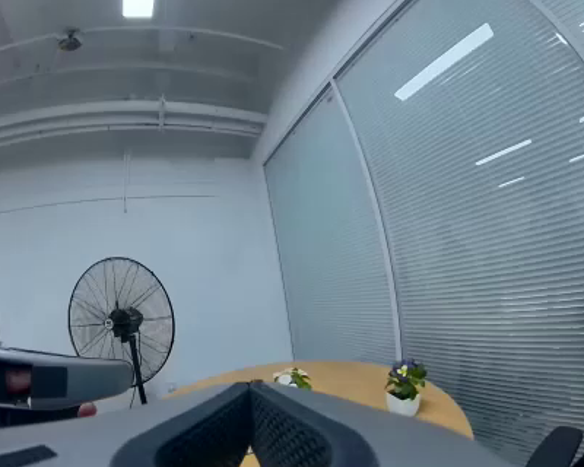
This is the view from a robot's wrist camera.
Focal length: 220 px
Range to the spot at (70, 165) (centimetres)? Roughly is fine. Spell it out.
one hundred fifty-four centimetres
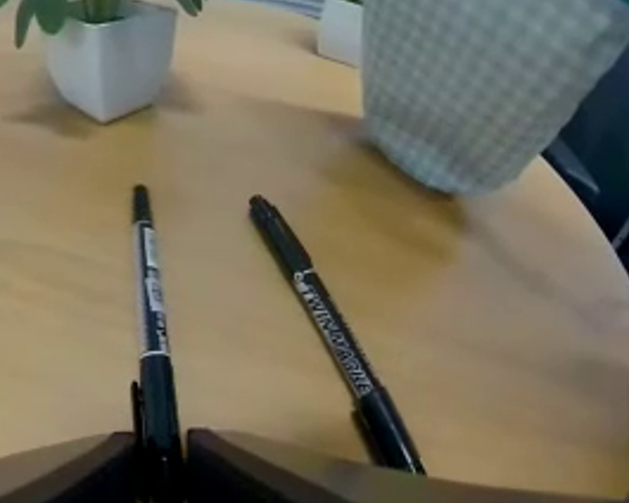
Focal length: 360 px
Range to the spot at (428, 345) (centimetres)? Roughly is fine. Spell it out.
seventeen centimetres
